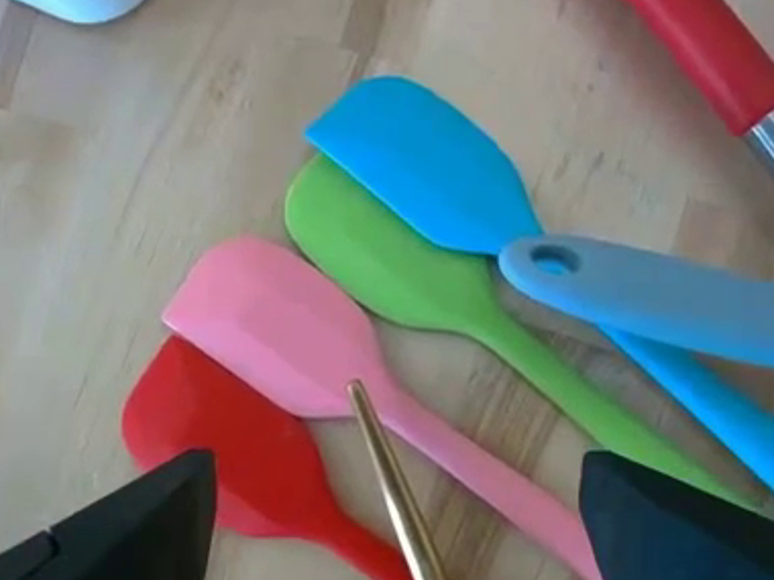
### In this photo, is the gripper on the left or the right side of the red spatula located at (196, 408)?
right

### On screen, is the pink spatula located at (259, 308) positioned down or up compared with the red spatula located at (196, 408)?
up

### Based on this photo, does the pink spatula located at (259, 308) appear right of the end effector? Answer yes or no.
no

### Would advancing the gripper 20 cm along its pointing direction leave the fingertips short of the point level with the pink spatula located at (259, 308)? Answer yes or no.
no

